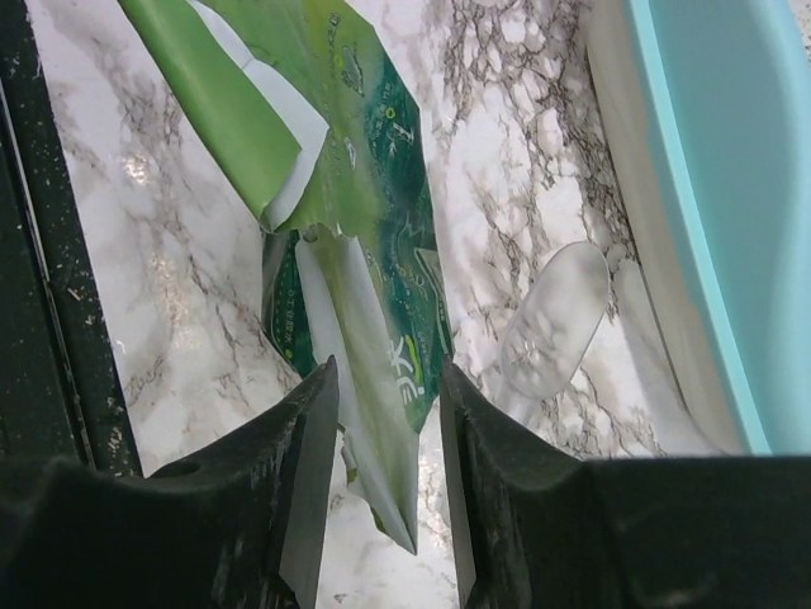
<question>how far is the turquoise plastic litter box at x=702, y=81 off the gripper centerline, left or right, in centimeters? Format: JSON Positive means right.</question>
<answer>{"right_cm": 18.8}</answer>
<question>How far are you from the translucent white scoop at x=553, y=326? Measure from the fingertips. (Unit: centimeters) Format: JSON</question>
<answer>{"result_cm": 28.3}</answer>
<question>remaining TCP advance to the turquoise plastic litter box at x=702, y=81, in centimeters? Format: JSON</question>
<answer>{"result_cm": 21.7}</answer>
